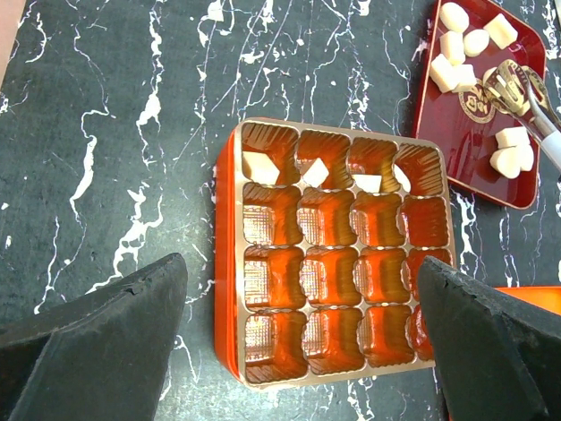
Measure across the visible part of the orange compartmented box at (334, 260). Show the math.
Physical size ≈ 17.8 cm
Opposite edges: (334, 380), (336, 128)
Size in the image = √((336 - 334)² + (380 - 128)²) = 252 px
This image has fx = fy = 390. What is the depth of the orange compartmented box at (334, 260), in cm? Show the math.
Distance from the camera = focal length · physical size / size in the image = 390 · 17.8 / 252 = 27.5 cm
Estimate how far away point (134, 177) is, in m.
0.29
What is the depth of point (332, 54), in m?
0.38
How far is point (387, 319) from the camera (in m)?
0.31
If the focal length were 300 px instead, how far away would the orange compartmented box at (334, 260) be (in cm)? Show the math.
Distance from the camera = focal length · physical size / size in the image = 300 · 17.8 / 252 = 21.2 cm
